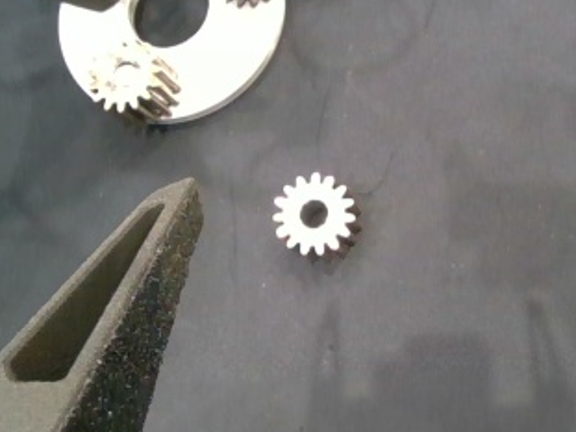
From the lens, the silver toothed larger gear at pixel column 317, row 214 is about 31.4 cm away.
For the silver toothed larger gear at pixel column 317, row 214, the width is 4.0 cm.
